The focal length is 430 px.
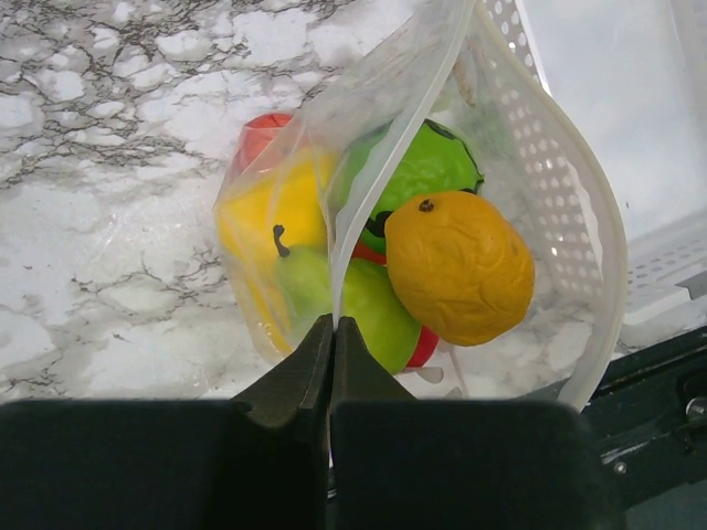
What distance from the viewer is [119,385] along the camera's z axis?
0.345m

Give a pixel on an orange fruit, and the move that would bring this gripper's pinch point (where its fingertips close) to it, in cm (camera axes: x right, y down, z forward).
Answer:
(457, 265), offset (4.6, -2.1, 2.1)

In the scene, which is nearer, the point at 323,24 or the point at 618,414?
the point at 323,24

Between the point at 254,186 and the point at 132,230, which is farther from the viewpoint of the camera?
the point at 132,230

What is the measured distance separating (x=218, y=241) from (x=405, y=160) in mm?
191

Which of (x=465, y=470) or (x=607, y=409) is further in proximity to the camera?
(x=607, y=409)

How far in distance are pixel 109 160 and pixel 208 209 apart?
81 millimetres

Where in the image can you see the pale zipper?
(616, 258)

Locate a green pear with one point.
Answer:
(313, 289)

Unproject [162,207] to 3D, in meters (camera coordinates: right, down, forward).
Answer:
(-0.152, -0.050, 0.338)

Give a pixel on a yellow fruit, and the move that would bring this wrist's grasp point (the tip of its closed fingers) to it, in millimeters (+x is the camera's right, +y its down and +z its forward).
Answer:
(271, 212), offset (-41, -51, 91)

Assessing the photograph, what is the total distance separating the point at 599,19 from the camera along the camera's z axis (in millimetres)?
377

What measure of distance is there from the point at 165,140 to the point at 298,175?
0.495ft

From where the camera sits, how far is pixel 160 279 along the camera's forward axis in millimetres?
342

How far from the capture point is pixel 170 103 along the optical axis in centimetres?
33.2

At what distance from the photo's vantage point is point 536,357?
401mm

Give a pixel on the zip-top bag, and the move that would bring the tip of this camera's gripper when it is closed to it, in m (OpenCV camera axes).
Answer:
(549, 210), offset (0.162, -0.067, 0.199)

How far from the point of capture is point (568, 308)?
0.401 metres

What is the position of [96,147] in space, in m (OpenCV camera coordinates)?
(-0.198, -0.094, 0.326)

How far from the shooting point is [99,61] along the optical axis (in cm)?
32.1

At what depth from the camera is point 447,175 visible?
21.6cm

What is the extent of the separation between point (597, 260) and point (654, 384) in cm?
20.6

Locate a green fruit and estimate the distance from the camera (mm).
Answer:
(421, 168), 214 mm
